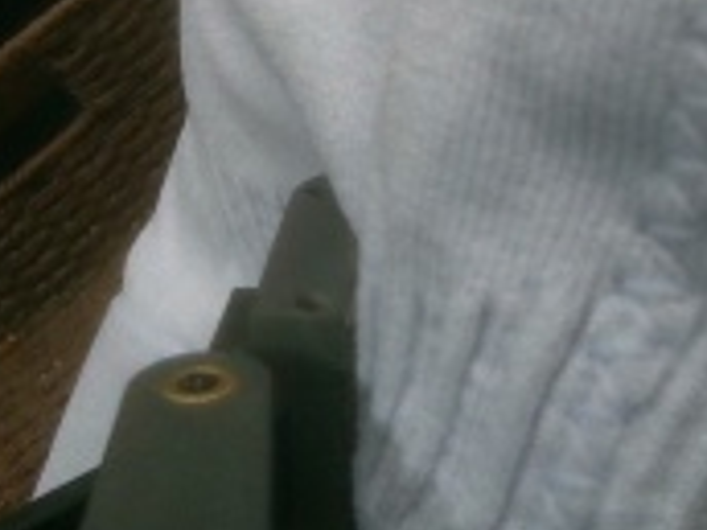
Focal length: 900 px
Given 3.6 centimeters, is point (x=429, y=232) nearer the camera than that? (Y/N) N.
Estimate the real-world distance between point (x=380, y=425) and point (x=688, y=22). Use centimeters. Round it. 4
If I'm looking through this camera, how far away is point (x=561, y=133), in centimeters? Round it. 7
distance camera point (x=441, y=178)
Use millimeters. 73
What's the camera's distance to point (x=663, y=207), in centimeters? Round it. 6
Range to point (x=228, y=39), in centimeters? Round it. 11
